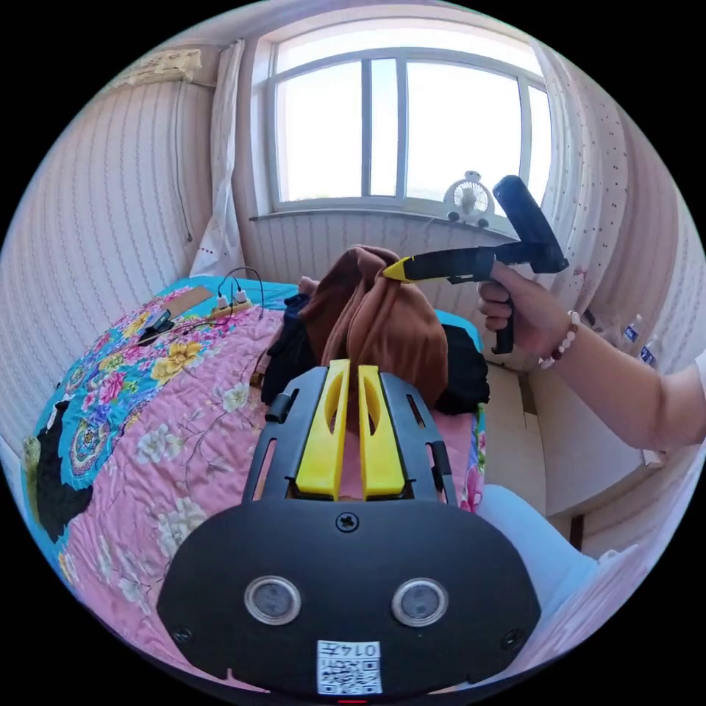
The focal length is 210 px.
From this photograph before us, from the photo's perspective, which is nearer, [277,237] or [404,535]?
[404,535]

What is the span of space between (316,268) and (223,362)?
1.161 metres

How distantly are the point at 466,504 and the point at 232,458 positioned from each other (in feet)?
1.510

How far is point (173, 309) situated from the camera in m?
0.831

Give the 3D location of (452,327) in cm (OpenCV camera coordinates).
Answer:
(29.7, -10.0, 59.0)

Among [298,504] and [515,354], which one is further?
[515,354]

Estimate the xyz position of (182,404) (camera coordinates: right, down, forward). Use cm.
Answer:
(-45.3, 11.4, 42.0)

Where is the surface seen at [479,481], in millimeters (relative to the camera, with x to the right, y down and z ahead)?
(265, 259, 353)

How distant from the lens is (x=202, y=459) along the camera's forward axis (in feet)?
1.065

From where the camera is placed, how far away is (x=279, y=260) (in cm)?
151.9

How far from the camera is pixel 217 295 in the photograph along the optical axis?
0.918m

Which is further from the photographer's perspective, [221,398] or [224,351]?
[224,351]

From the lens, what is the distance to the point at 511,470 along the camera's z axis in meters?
0.817

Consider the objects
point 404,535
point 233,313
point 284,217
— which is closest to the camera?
point 404,535

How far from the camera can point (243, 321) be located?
716 mm

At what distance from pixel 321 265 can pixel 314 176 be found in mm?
713

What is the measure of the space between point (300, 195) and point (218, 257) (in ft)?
2.667

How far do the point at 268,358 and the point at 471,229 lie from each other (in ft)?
3.970

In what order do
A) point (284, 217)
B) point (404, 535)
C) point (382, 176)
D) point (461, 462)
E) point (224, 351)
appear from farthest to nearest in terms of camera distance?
point (284, 217), point (382, 176), point (224, 351), point (461, 462), point (404, 535)

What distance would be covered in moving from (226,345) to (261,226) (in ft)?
4.300

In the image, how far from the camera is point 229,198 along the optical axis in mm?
1097

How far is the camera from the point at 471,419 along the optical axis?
41.8 centimetres

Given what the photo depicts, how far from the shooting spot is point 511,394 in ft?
3.947
